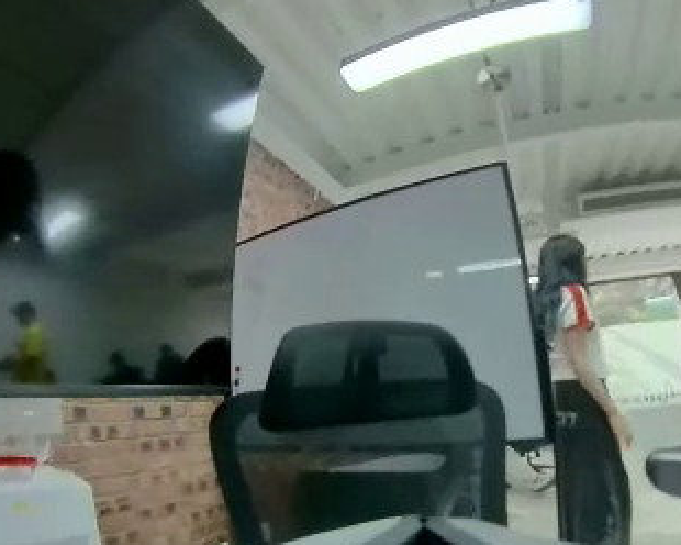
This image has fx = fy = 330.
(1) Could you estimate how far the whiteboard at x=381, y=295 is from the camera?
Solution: 1.023 m.
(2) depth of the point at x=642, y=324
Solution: Depth: 3.535 m.
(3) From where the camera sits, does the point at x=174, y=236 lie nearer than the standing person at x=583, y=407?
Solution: Yes
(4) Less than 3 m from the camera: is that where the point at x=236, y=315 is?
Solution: Yes
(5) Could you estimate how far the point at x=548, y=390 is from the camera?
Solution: Roughly 0.693 m from the viewpoint.
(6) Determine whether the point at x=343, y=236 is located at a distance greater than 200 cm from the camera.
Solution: No
